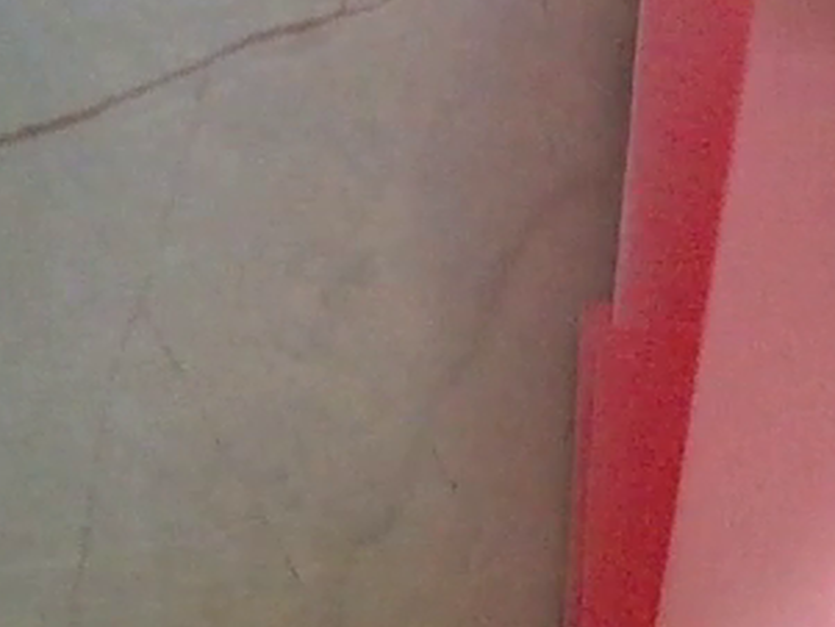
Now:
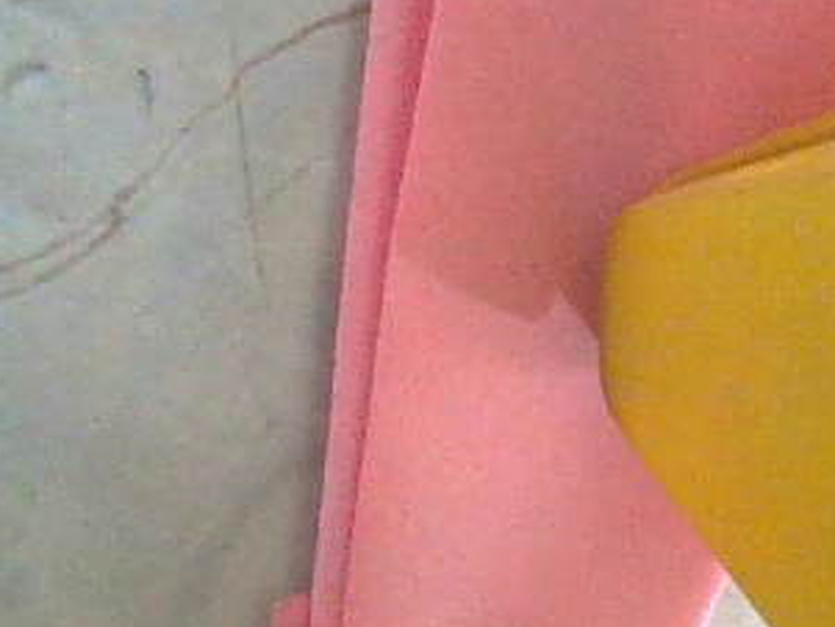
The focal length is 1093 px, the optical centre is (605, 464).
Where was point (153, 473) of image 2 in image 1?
[465, 178]
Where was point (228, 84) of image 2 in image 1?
out of view
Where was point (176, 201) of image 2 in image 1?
out of view
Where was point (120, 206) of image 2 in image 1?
out of view
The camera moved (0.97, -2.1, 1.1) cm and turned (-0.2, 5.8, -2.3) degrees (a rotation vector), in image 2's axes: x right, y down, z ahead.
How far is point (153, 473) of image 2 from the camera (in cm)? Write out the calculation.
In image 1: (465, 178)
Lens distortion: small
Corrected for the turn = (465, 178) rotated by (0.2, -5.8, 2.3) degrees = (363, 161)
Shift in y = 161 - 473 = -312 px
Pixels from centre = 161 - 464 = -303 px
Depth = (focal length · move down - pixels from centre · move ahead) / shift = (1093 · (-2.1) - (-303) · 1.1) / (-312) = (-2295.3 - (-333.3)) / (-312) = -1962 / (-312) = 6.3 cm
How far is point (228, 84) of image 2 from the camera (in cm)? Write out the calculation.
In image 1: out of view, so can't triangulate
Depth by eye ≈ 6.0 cm
